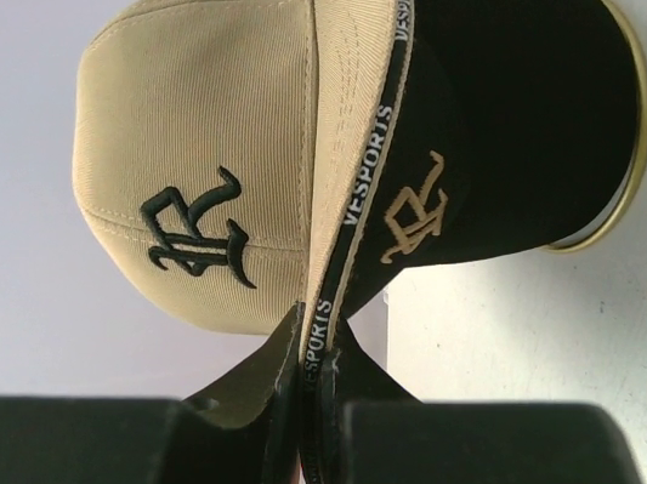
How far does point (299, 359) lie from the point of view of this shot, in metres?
About 0.098 metres from the camera.
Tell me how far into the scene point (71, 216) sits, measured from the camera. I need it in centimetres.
It's 58.4 centimetres away.
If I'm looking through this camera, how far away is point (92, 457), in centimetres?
It's about 3.2 centimetres away.
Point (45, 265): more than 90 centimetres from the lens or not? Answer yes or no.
no
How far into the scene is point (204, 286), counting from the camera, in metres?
I'd say 0.183 metres.
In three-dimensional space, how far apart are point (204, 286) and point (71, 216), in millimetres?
It's about 480 millimetres.
